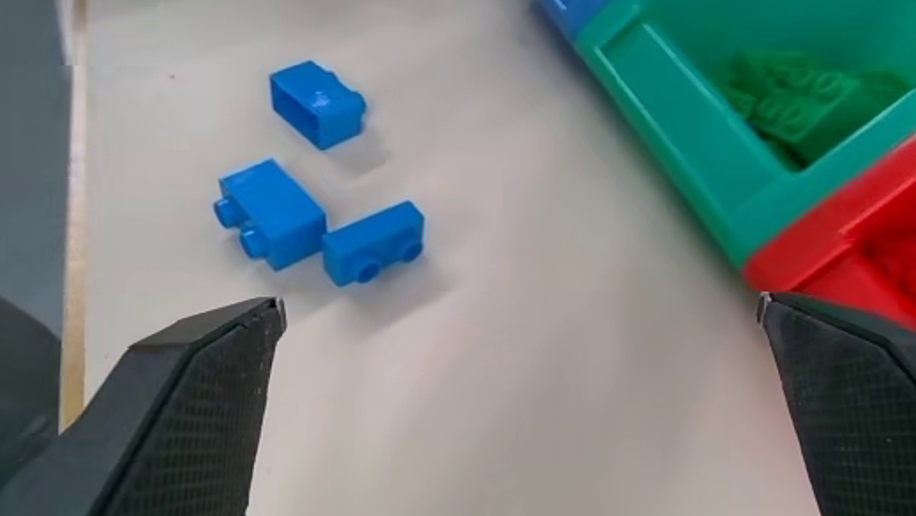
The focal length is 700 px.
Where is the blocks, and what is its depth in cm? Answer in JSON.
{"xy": [318, 105], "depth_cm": 25.0}
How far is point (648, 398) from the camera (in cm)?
20.3
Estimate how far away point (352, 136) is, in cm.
26.9
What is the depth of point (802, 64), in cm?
29.4
